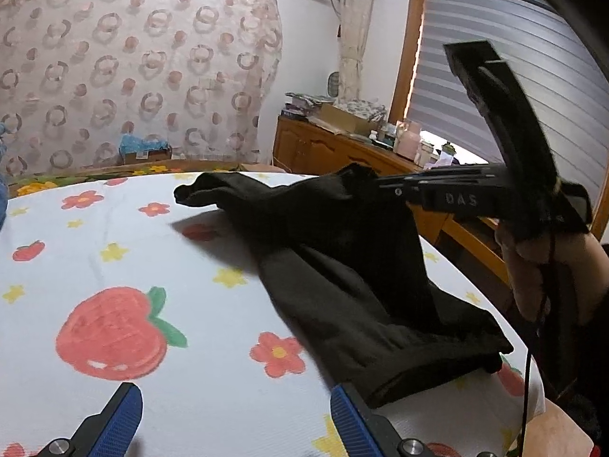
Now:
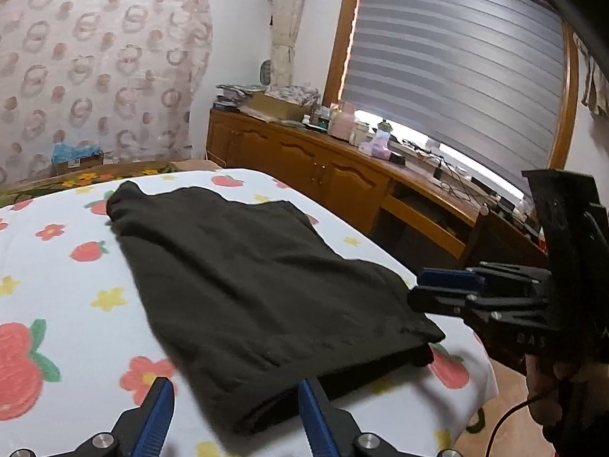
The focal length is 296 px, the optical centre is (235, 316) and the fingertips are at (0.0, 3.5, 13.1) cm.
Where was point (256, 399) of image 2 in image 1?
[384, 376]
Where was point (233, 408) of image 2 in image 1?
[366, 382]
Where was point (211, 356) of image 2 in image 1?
[348, 335]
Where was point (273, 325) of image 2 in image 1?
[382, 318]
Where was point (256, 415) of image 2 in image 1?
[384, 390]
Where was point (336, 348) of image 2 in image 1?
[439, 342]
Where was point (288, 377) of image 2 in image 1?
[408, 361]
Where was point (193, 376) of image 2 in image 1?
[323, 353]
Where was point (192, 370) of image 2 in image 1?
[325, 347]
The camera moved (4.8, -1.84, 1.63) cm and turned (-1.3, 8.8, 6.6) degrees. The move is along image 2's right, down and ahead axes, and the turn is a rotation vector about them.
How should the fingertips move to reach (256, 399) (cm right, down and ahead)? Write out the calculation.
In image 1: (384, 376)
Lens distortion: too large to triangulate
Depth ≈ 12.7 cm
Right of the camera ≈ 1.0 cm
Down from the camera ≈ 3.7 cm
From the fingertips = (right, down, depth) - fingertips = (1.0, 3.7, 12.7) - (0.0, 3.5, 13.1) = (1.0, 0.2, -0.4) cm
Would the fingertips close on that exact spot? yes
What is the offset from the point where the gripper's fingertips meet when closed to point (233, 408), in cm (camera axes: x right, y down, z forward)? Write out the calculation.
In image 1: (366, 382)
Lens distortion: too large to triangulate
Depth ≈ 12.8 cm
Right of the camera = (x - centre x) * depth / focal length = (233 - 235) * 12.8 / 296 = -0.1 cm
Down from the camera = (y - centre y) * depth / focal length = (408 - 316) * 12.8 / 296 = 4.0 cm
From the fingertips = (right, down, depth) - fingertips = (-0.1, 4.0, 12.8) - (0.0, 3.5, 13.1) = (-0.1, 0.5, -0.3) cm
Would the fingertips close on that exact spot? yes
